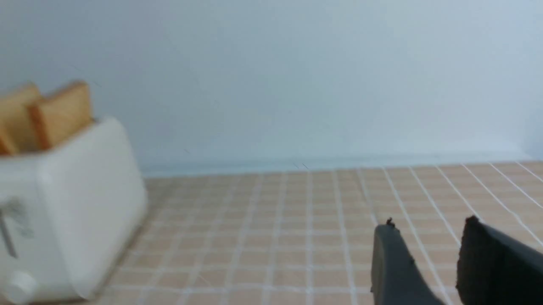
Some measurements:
[request] What's the depth of point (408,207) in this frame? A rough figure will do.
[reply] 61 cm
[request] Does point (271,266) appear deeper in the image than point (355,123)?
[reply] no
[request] Which is further into the scene, point (446,22) or point (26,144)?
[reply] point (446,22)
[request] Please report the distance between the lens and point (455,158). A rough figure will do.
[reply] 76 cm
[request] How far into the scene is point (327,128), counting from the camera? A rough figure will do.
[reply] 77 cm
